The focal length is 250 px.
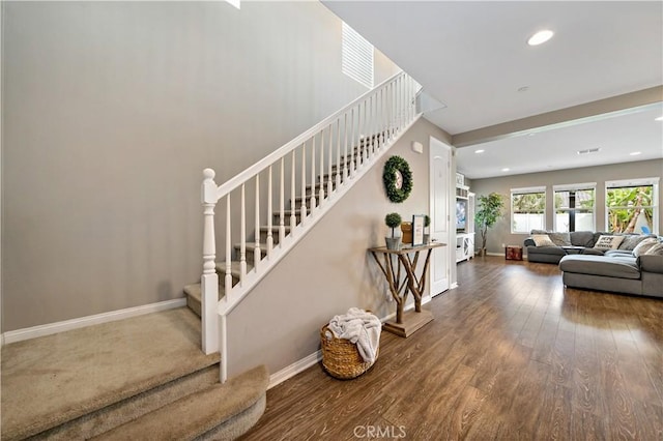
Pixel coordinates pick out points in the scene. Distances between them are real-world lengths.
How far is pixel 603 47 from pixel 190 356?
4.07m

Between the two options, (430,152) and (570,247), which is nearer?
(430,152)

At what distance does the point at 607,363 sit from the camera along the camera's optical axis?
2.05 meters

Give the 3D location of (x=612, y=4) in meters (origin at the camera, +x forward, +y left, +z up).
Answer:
(1.78, -2.02, 1.55)

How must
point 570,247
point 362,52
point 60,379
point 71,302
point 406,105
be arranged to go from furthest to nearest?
point 570,247, point 362,52, point 406,105, point 71,302, point 60,379

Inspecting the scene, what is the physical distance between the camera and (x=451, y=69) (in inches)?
101

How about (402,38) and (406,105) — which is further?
(406,105)

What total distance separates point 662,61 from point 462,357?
3352 mm

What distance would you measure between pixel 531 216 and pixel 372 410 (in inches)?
359

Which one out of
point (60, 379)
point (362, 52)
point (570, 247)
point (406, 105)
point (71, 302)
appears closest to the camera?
point (60, 379)

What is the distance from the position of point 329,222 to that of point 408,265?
1077 mm

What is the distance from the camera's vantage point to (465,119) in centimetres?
374

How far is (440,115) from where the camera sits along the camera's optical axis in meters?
3.62

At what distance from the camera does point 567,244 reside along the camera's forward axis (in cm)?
688

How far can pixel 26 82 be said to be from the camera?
1.77 meters

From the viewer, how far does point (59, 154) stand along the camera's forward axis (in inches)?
73.9

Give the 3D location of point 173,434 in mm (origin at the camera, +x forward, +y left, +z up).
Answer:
(1188, 757, -1024)

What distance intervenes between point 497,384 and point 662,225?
27.2 feet

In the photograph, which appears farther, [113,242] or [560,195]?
[560,195]

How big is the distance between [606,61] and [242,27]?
3725mm

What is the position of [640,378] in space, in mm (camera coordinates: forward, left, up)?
(1857, -2314, -1182)

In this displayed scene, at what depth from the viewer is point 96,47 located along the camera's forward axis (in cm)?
201

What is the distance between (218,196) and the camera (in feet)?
5.15
